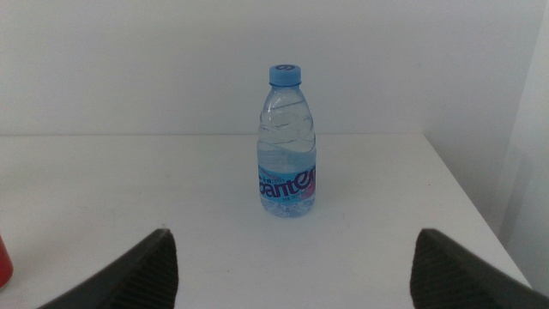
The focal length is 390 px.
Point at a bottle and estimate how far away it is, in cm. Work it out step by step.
Location: (286, 140)
Endpoints: (286, 64), (286, 216)
Apparent size = 216 - 64 = 152 px
True size ~ 16.6 cm
Distance from the camera = focal length * true size / apparent size = 390 * 16.6 / 152 = 42.6 cm
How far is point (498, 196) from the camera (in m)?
0.67
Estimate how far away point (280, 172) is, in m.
0.41
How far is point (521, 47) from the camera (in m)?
0.57
